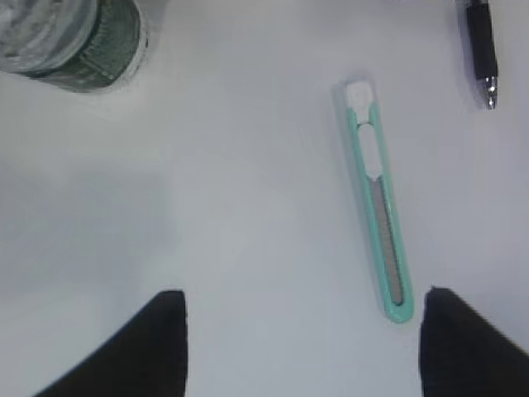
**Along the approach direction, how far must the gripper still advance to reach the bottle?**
Close to 0.087 metres.

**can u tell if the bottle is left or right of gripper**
That's left.

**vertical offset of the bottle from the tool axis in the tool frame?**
It's 0.062 metres up.

